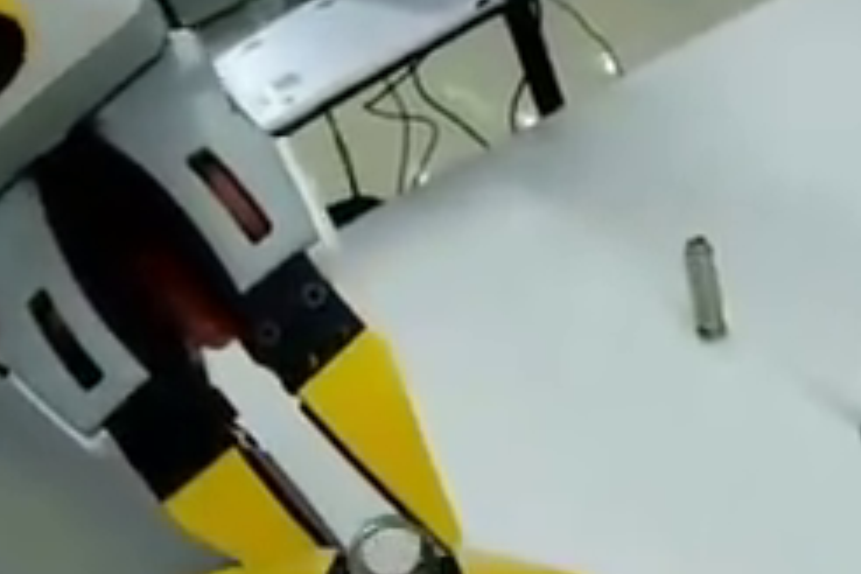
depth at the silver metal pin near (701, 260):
32.7 centimetres.
